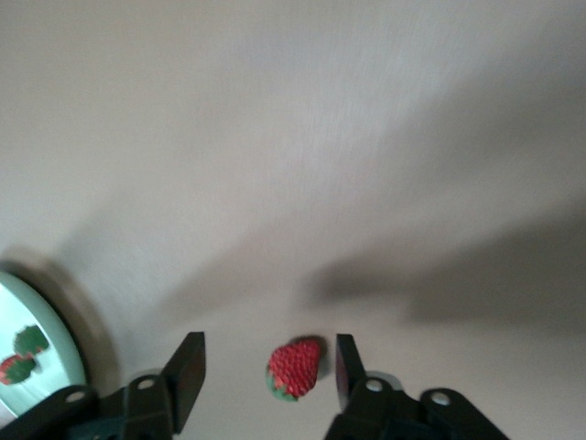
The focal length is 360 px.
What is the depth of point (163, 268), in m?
0.261
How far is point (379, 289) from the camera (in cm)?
19.0
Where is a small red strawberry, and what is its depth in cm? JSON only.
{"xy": [294, 364], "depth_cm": 20.6}
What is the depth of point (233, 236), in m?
0.224
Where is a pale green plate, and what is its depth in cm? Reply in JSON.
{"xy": [29, 393], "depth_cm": 39.6}
